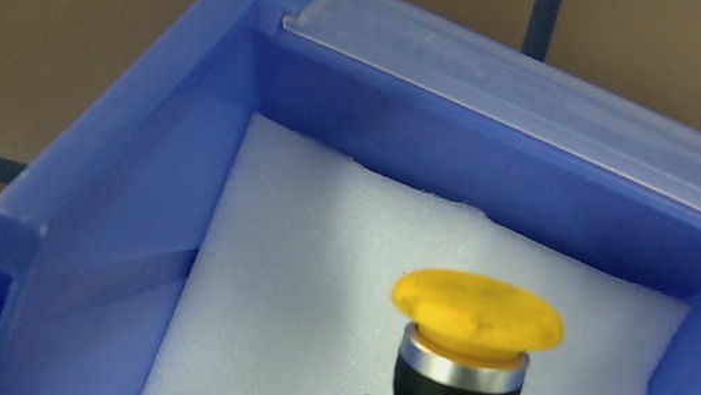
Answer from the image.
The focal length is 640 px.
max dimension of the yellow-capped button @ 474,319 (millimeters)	41
